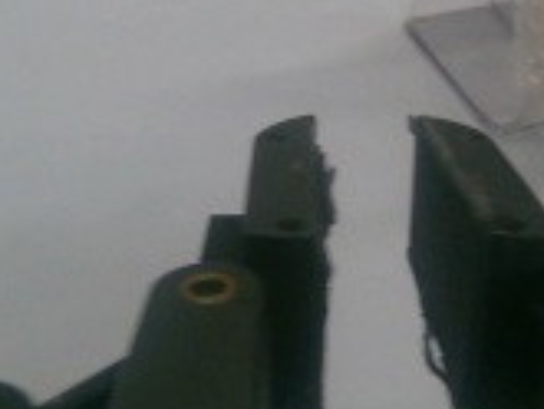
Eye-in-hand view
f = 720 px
Operator: Does the gap between the lens and the spot at [304, 87] exceed 40 cm? (Y/N)
Robot: N.
Operator: What's the range from the camera to the spot at [189, 146]? Report lengths in cm.
Robot: Roughly 20.2 cm.
Operator: From where this photo was taken, how far away is the spot at [140, 11]? Report lengths in cm.
Robot: Roughly 23.4 cm.
Operator: Depth estimate for the spot at [321, 80], please. Report lengths in cm.
Robot: Roughly 22.8 cm.
Operator: Please tell me the depth of the spot at [11, 239] as seen from the camera. Report lengths in cm.
Robot: Roughly 17.4 cm.
Operator: Please tell me the depth of the spot at [380, 61] as seen from the camera. Report lengths in cm.
Robot: Roughly 23.9 cm.
